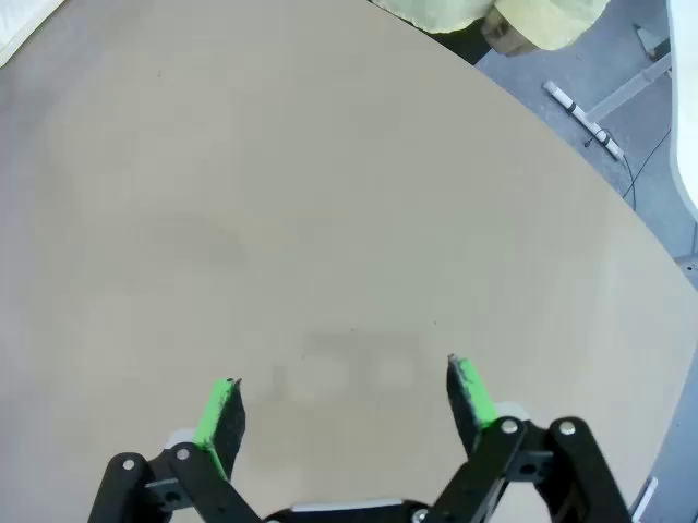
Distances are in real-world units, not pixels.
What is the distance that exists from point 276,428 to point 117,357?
0.400 ft

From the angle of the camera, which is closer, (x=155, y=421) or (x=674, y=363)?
(x=155, y=421)

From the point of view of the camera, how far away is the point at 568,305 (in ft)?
0.983

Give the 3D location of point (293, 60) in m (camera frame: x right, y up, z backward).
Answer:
(-0.044, 0.170, -0.286)

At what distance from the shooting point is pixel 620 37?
1422 mm

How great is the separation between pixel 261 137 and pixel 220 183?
45mm

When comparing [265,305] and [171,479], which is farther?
[265,305]

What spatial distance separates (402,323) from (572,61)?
1.637 m

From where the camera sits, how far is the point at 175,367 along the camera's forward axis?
0.243 metres

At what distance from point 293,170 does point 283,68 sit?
0.302 ft

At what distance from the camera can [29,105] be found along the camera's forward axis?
243mm

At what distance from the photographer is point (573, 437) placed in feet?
0.299

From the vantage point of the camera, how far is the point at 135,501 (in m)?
0.078

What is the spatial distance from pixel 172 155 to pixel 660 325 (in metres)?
0.487

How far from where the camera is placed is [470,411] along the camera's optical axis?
114 millimetres

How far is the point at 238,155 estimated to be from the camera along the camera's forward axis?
269 mm

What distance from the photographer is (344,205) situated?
277 mm

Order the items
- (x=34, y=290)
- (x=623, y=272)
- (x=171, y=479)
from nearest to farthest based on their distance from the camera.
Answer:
(x=171, y=479) → (x=34, y=290) → (x=623, y=272)

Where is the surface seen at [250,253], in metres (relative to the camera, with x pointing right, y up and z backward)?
(-0.067, 0.011, -0.261)

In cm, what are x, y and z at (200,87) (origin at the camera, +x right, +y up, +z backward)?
(-11.6, 14.2, -27.0)

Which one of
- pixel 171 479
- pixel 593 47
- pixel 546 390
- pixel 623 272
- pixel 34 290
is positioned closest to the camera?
pixel 171 479

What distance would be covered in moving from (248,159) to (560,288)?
0.271m

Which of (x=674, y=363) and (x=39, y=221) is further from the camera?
(x=674, y=363)
